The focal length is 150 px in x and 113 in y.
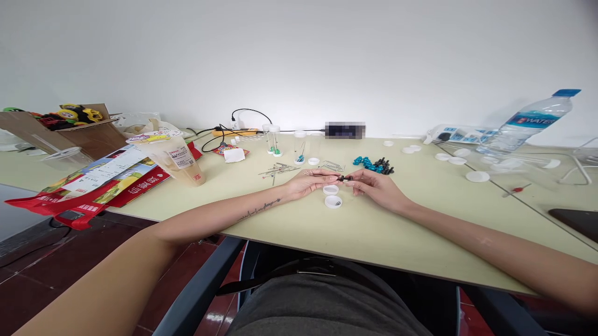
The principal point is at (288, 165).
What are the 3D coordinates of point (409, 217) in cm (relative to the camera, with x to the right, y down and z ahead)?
(21.1, 12.0, 25.8)

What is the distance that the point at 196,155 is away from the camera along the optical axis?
0.517 meters

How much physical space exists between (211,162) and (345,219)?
0.460 metres

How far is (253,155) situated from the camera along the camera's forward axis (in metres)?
0.530

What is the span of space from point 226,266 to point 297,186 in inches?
10.41

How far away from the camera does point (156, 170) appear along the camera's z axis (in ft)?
1.378

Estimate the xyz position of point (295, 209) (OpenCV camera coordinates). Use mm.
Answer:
(14, 117, 303)

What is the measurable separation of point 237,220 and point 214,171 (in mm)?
248

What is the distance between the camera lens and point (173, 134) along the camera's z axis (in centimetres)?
29.1

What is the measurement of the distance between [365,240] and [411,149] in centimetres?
46.6

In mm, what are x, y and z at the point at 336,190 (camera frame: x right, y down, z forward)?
(114, 76, 354)

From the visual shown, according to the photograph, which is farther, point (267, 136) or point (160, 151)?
point (267, 136)

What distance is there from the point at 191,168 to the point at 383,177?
0.414m

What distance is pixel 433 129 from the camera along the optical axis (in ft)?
1.824

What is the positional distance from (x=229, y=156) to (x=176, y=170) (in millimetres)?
195

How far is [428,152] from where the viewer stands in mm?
511

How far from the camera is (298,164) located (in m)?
0.465

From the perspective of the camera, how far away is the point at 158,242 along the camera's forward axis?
20.7 centimetres

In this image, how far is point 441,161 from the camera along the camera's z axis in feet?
1.495
